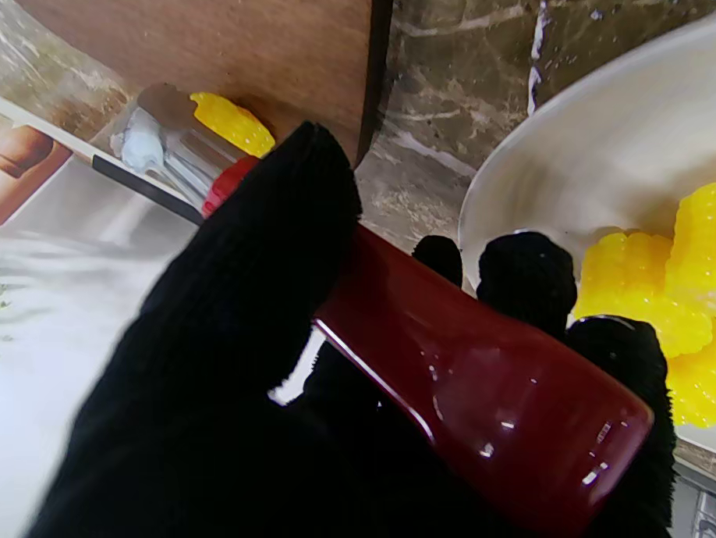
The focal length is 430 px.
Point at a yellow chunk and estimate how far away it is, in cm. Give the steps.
Pixel: (622, 290)
Opposite edges: (583, 261), (707, 315)
Apparent size = √((707 − 583)² + (315 − 261)²) = 135 px
Real size ≈ 4.9 cm
Depth = focal length × real size / apparent size = 430 × 4.9 / 135 = 15.6 cm
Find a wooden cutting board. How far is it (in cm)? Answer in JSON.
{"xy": [271, 40], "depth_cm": 17.4}
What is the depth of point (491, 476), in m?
0.078
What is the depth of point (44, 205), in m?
0.551
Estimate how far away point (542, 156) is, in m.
0.134
